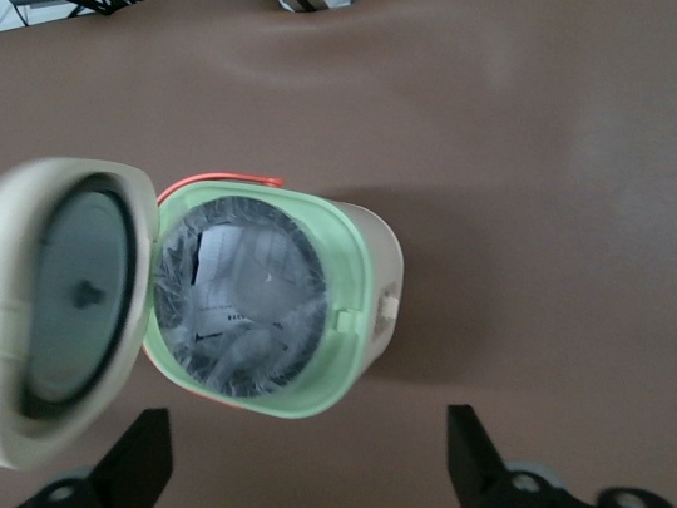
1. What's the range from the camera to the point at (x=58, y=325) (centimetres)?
Approximately 25.2 cm.
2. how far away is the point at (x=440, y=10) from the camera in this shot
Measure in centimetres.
45.7 cm.
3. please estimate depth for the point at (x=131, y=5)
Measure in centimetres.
About 58.3 cm from the camera.
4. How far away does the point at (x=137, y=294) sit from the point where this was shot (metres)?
The camera is 0.315 m from the point at (x=137, y=294).
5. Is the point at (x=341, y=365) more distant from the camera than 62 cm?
No.
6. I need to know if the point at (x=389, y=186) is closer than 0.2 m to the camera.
No.
